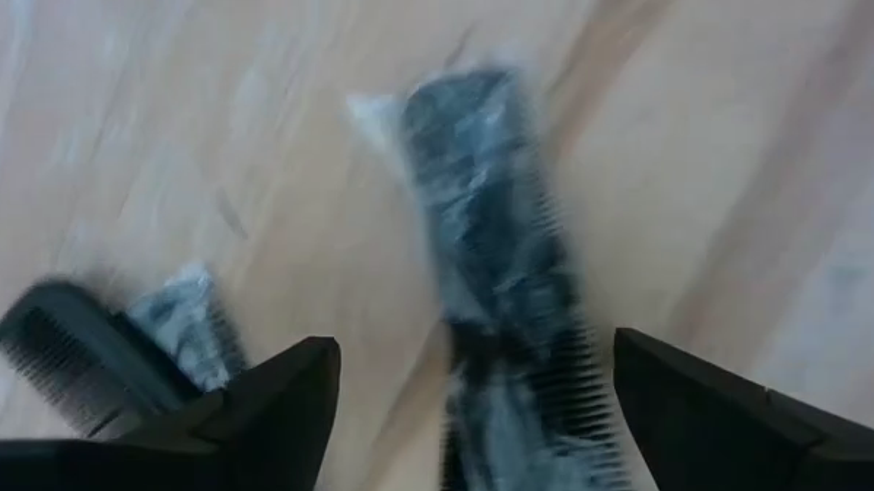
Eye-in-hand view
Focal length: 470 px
how far should the hand go to the side and up or down to be in front of the black comb at pixel 88,360
Answer: Left 9.5 cm, down 0.7 cm
